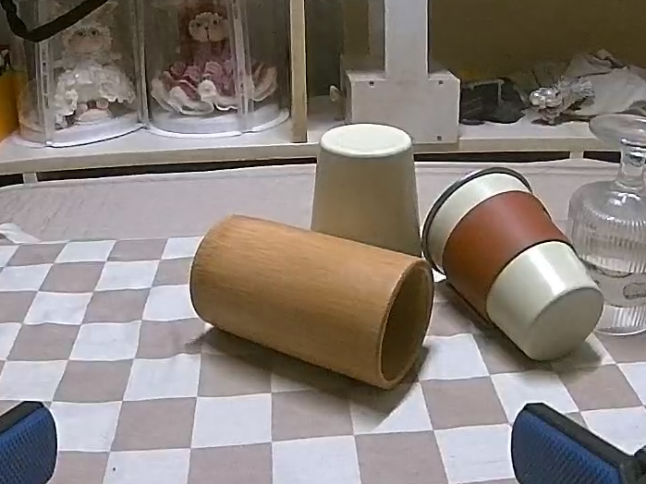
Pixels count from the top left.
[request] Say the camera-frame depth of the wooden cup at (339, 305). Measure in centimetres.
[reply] It's 35 centimetres away.
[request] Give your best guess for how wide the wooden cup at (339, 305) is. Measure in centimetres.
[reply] Around 7 centimetres, I'd say.
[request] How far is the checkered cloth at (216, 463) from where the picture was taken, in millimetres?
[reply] Looks like 324 millimetres.
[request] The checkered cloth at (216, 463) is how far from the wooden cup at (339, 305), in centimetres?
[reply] I get 10 centimetres.
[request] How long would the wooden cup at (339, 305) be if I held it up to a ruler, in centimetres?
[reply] close to 14 centimetres
